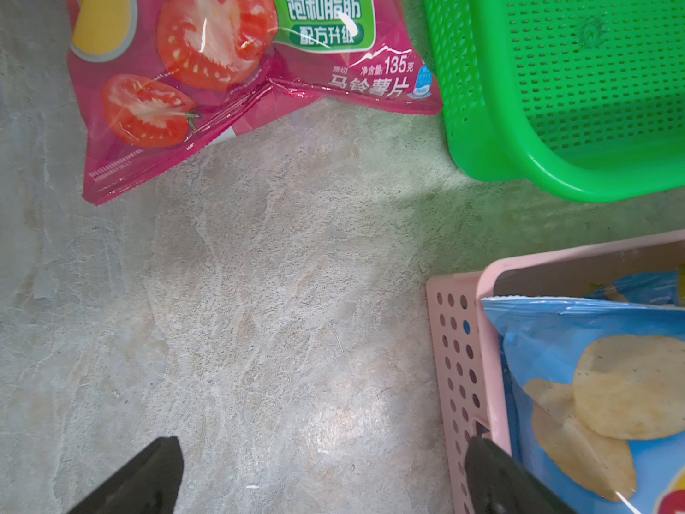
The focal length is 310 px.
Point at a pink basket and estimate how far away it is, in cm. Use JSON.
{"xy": [480, 393], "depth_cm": 17.8}
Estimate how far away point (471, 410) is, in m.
0.20
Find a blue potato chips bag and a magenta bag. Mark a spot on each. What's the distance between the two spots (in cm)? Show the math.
Blue potato chips bag: at (652, 385), depth ≈ 13.3 cm
Magenta bag: at (194, 62), depth ≈ 13.8 cm
Offset across the image ≈ 23.9 cm
Depth offset = 13.8 − 13.3 = 0.5 cm
Total distance = √(offset across the image² + depth offset²) = √(23.9² + 0.5²) = 23.9 cm
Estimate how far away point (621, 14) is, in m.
0.28
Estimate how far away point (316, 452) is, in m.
0.23
